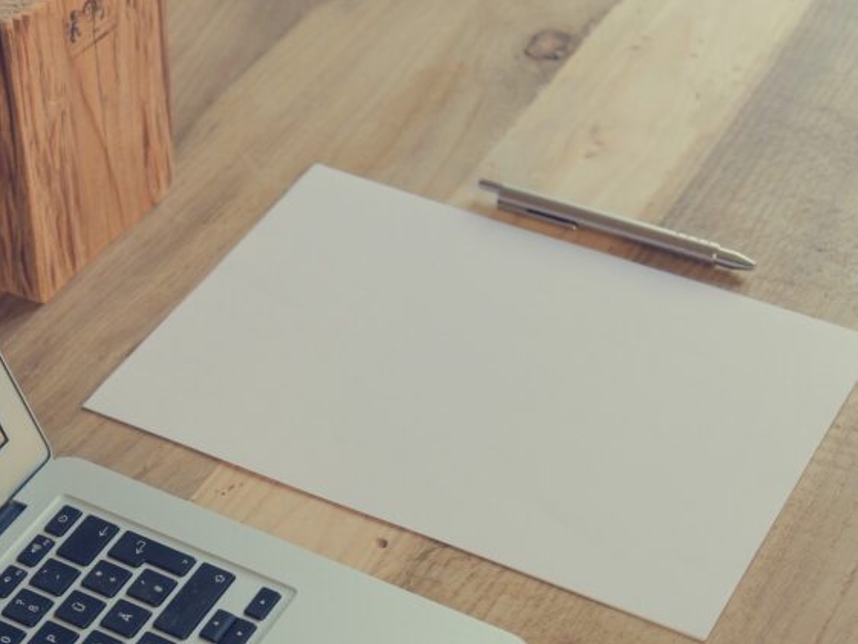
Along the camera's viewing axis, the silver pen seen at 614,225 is 1.3 m out.
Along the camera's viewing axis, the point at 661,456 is 1.2 m out.
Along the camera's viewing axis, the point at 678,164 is 1.4 m out.
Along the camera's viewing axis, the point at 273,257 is 1.3 m out.
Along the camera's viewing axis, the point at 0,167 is 1.2 m out.
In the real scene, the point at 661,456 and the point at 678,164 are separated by 0.2 m, point to point.
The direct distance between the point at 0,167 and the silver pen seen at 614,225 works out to 0.3 m.
